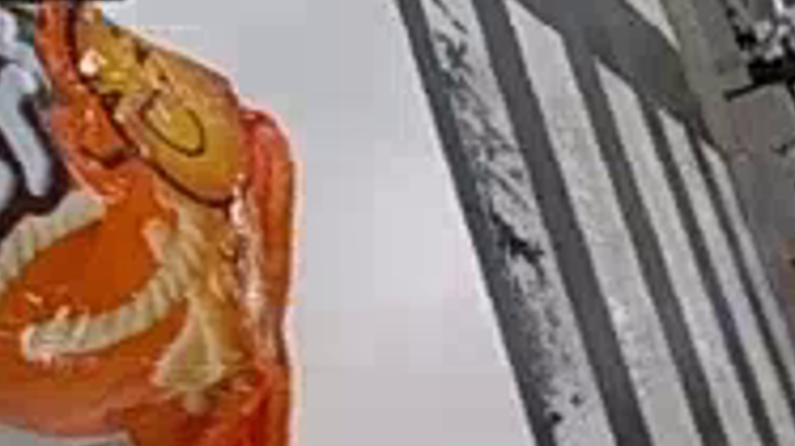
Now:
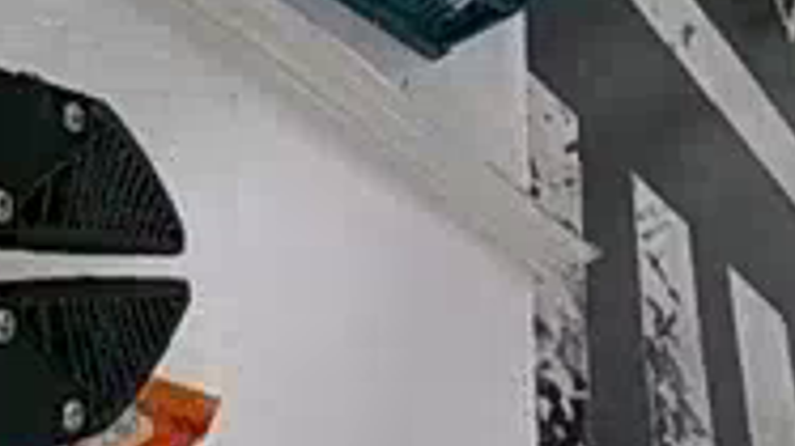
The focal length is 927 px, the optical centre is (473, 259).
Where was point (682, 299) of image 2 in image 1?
[467, 29]
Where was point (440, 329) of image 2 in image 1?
[331, 1]
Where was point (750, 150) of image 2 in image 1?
out of view
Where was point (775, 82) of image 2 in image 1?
out of view
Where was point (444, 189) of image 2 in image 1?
out of view
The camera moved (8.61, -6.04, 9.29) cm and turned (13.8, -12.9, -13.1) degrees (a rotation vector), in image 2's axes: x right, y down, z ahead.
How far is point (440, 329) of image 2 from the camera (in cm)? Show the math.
Same point in image 1: (331, 1)
Lens distortion: small
With the camera's turn undone = (331, 1) rotated by (-13.8, 12.9, 13.1) degrees = (576, 229)
Parallax in x = 576 - 440 = 136 px
Pixels from centre = 576 - 473 = 103 px
Depth = (focal length * move right - pixels from centre * move ahead) / parallax = (927 * 8.61 - 103 * 9.29) / 136 = (7981.47 - 956.87) / 136 = 7024.6 / 136 = 51.7 cm
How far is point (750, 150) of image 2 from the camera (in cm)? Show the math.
Same point in image 1: out of view, so can't triangulate
Depth by eye ≈ 412.0 cm
